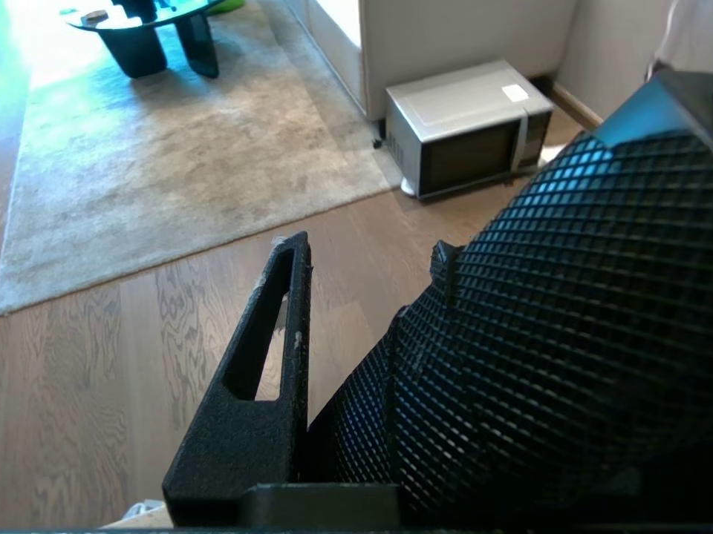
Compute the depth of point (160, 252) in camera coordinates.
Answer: About 1.79 m.
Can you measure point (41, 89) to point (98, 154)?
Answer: About 0.90 m.
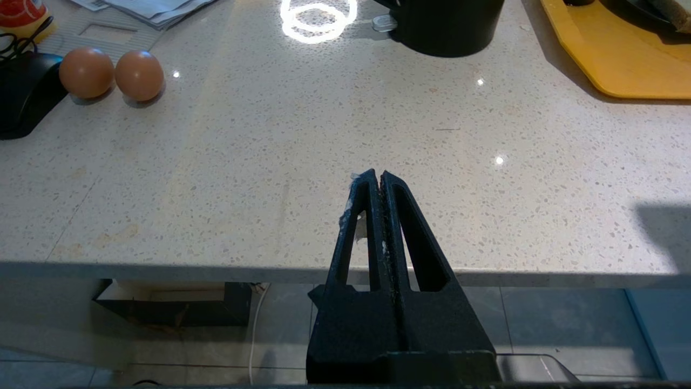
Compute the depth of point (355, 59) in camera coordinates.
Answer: About 0.43 m.
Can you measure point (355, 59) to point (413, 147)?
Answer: About 0.15 m.
